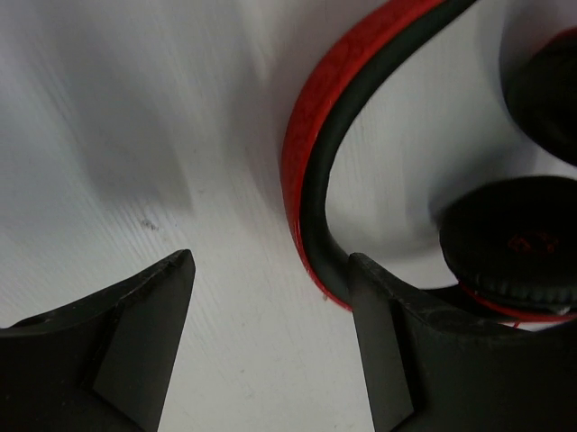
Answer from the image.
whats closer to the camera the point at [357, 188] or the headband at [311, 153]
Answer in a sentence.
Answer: It's the headband at [311, 153].
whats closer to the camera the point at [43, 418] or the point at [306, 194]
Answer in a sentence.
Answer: It's the point at [43, 418].
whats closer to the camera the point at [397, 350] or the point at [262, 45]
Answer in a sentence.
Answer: It's the point at [397, 350].
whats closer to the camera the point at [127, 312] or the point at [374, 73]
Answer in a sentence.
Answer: It's the point at [127, 312].
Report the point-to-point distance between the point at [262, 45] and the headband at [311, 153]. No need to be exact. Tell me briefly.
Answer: Estimated: 2 inches.
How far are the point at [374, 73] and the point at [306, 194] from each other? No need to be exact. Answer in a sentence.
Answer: I get 2 inches.
